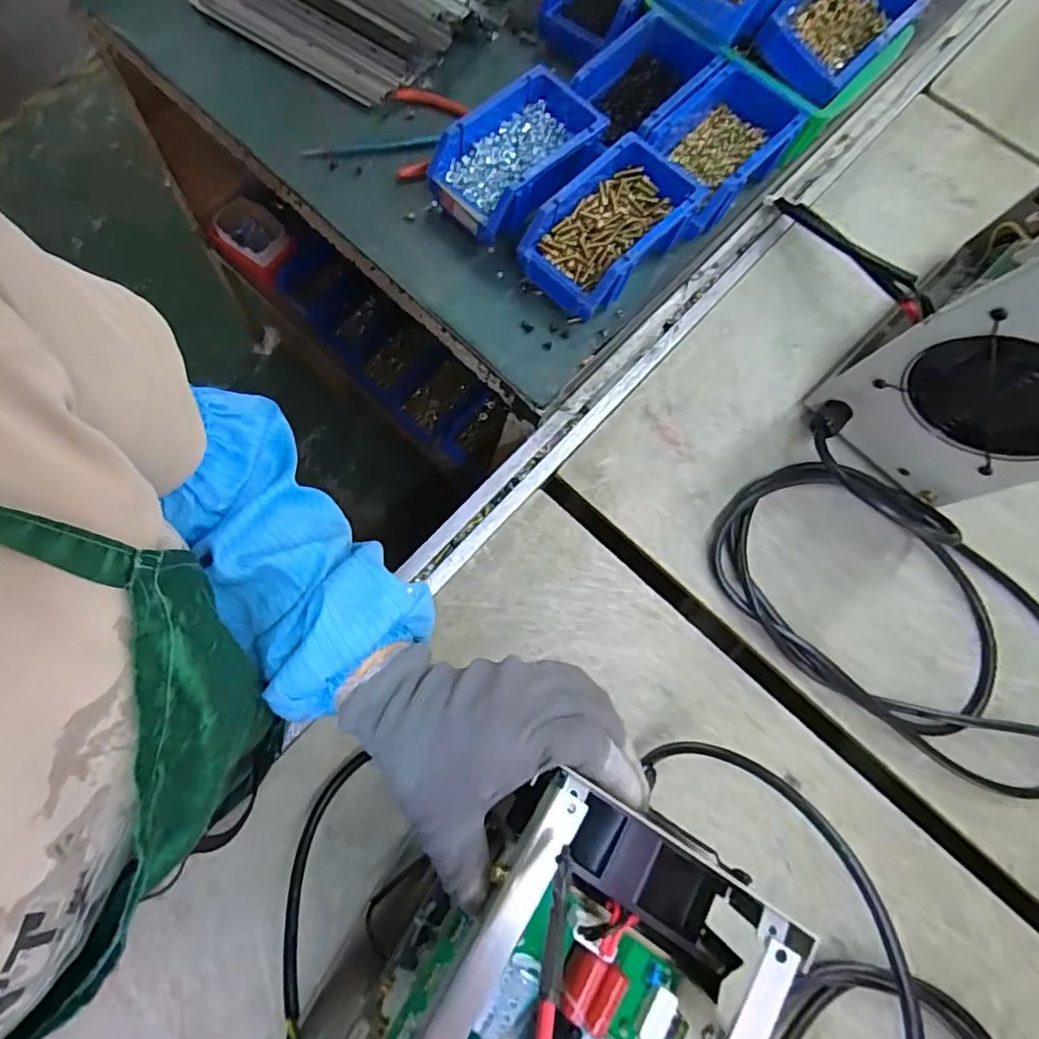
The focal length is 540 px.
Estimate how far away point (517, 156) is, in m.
0.53
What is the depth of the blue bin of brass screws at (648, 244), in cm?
54.9
